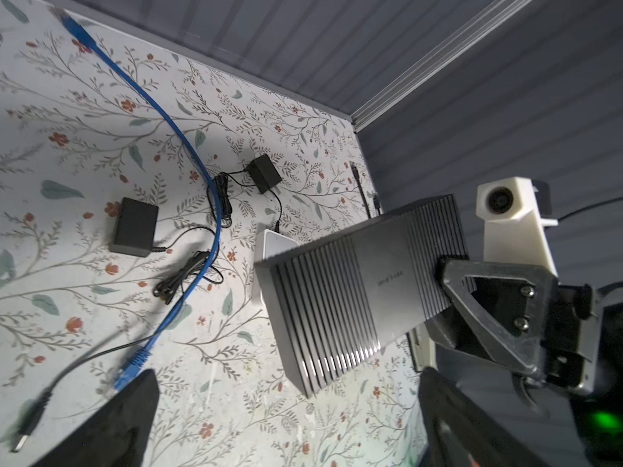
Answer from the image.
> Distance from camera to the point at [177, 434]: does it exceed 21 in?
No.
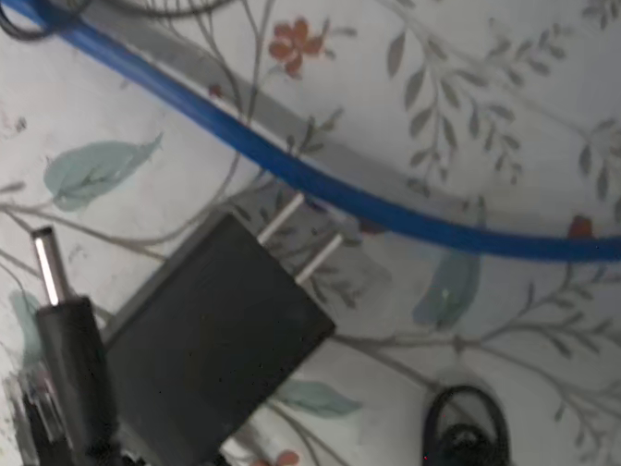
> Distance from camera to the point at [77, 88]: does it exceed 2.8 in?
Yes.
